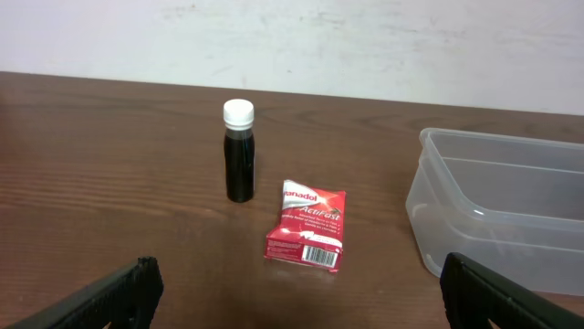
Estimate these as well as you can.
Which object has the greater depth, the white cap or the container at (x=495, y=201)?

The container

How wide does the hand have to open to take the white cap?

28mm

